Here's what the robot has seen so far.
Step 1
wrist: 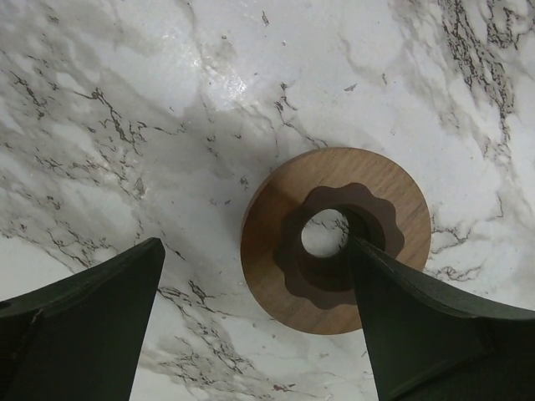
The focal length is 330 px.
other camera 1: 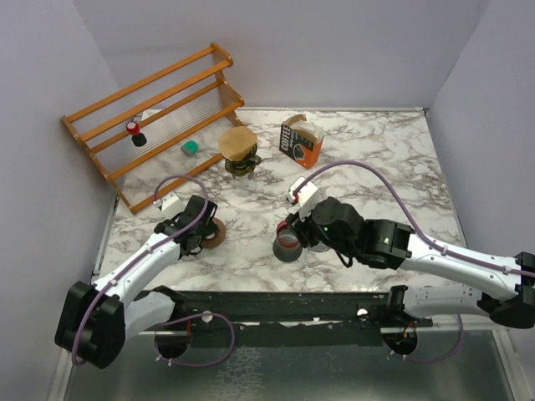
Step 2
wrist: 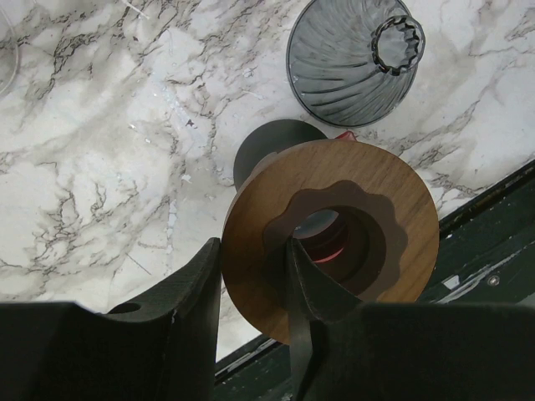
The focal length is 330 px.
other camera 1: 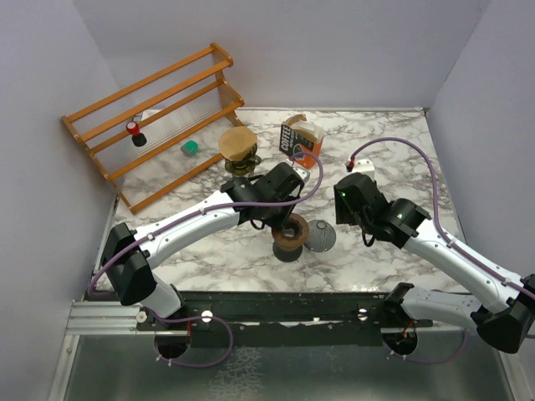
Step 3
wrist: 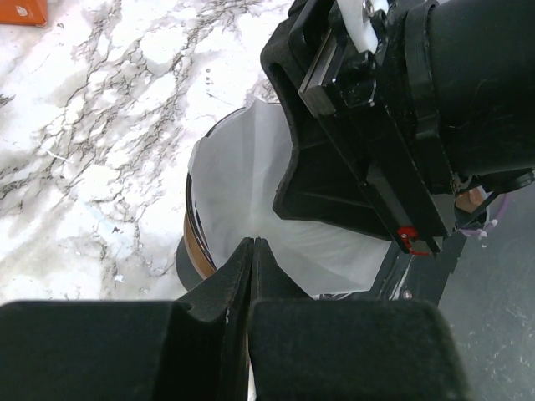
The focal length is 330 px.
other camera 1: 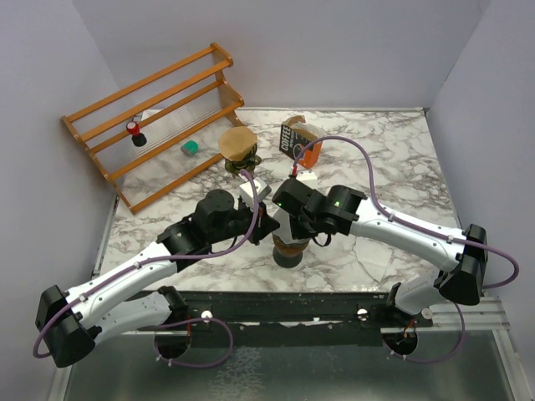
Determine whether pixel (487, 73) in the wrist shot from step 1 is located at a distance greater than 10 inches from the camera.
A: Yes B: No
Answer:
B
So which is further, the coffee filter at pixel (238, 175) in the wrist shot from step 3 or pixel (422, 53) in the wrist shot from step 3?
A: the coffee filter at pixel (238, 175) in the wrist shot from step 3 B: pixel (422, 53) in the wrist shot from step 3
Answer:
A
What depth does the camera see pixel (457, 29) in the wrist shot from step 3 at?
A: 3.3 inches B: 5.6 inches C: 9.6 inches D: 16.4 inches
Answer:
A
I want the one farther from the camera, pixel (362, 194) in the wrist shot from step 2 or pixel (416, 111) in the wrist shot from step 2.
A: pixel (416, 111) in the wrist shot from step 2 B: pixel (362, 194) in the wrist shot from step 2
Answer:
A
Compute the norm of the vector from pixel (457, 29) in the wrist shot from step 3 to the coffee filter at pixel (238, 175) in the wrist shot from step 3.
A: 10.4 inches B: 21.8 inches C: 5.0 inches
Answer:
C
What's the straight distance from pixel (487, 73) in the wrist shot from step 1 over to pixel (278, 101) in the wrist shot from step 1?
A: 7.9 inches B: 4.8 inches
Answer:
B
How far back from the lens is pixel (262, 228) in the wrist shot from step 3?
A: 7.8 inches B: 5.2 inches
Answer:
A
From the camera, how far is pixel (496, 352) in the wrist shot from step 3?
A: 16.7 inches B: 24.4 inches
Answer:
A
